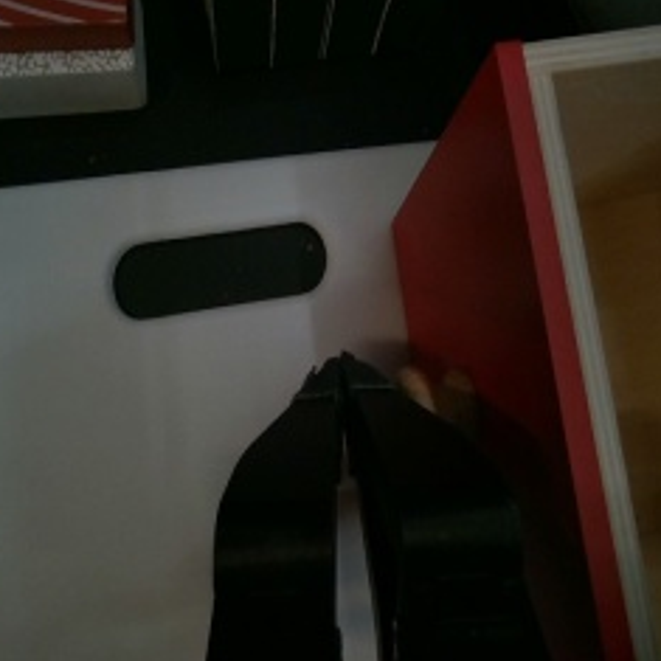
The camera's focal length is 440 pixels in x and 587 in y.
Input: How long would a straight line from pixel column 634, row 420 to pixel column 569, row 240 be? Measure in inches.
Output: I get 4.8 inches.
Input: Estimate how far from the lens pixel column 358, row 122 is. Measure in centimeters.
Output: Somewhere near 19.4 centimeters.
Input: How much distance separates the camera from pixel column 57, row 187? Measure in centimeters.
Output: It's roughly 16.7 centimeters from the lens.
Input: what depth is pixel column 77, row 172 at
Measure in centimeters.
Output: It's 17.2 centimeters away.
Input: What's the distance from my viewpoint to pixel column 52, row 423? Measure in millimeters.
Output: Pixel column 52, row 423 sits about 158 millimeters away.
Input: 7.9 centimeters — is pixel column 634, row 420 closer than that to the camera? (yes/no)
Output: No
